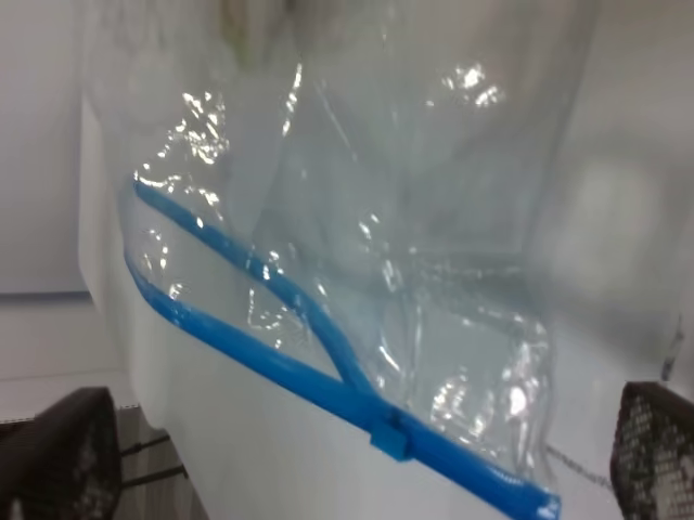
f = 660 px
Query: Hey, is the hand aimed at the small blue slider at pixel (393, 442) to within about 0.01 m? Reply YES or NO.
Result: NO
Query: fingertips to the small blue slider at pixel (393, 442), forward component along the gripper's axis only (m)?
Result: 0.028 m
